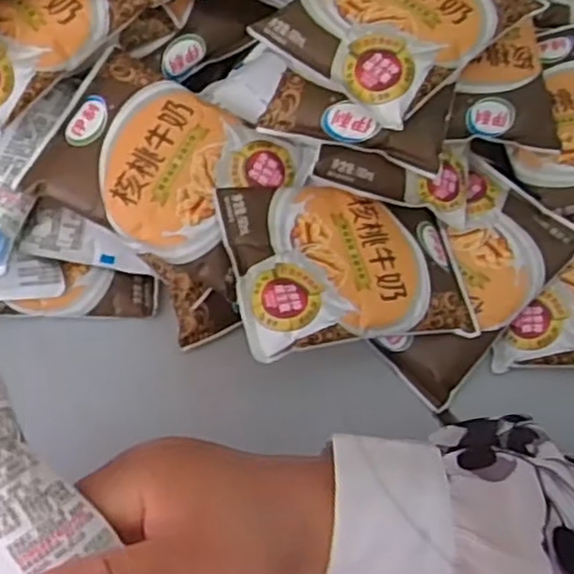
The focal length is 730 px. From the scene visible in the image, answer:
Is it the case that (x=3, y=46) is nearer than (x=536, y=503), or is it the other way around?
(x=536, y=503)

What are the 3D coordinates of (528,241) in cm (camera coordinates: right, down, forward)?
(13.6, -2.6, 40.3)

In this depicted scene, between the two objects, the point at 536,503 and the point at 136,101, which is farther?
the point at 136,101

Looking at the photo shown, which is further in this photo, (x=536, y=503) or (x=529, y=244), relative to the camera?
(x=529, y=244)

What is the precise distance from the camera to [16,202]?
0.385 meters

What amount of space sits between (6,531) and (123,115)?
217mm

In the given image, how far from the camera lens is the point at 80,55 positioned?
384mm

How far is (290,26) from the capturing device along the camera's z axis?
0.369 metres

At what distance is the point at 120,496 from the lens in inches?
11.21

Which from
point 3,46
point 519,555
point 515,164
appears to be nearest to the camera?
point 519,555

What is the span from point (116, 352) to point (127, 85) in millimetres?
150

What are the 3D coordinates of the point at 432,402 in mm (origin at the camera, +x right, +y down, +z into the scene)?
(80, 63, 403)

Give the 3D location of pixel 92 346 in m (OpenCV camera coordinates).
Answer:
(-0.110, 0.033, 0.420)

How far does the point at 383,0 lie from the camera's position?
0.370 meters

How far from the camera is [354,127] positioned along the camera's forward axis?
375 millimetres

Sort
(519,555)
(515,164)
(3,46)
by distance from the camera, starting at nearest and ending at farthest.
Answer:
1. (519,555)
2. (3,46)
3. (515,164)

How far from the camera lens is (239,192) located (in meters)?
0.392

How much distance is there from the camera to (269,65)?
42.3 cm

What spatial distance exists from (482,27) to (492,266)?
0.130 m

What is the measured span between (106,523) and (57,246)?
178 mm

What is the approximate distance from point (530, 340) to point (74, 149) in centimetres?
26.9

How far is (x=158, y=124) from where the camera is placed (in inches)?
15.35

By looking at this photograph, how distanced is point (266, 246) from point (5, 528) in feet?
0.587
